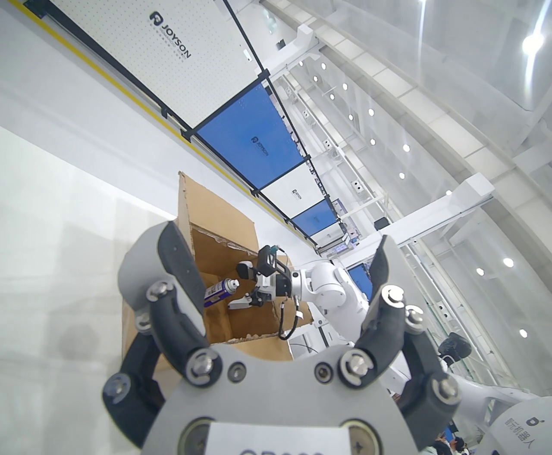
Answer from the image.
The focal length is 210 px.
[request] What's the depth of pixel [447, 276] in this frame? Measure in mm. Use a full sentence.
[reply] In camera coordinates, pixel [447, 276] has a depth of 6007 mm.
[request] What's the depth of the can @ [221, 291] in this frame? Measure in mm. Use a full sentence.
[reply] In camera coordinates, the can @ [221, 291] has a depth of 518 mm.
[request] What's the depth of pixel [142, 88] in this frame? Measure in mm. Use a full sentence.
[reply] In camera coordinates, pixel [142, 88] has a depth of 1828 mm.
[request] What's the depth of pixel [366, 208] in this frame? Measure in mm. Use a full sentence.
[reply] In camera coordinates, pixel [366, 208] has a depth of 6694 mm.
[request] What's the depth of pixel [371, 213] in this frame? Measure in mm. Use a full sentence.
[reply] In camera coordinates, pixel [371, 213] has a depth of 6629 mm.
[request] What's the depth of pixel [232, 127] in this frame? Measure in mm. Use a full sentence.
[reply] In camera coordinates, pixel [232, 127] has a depth of 2460 mm.
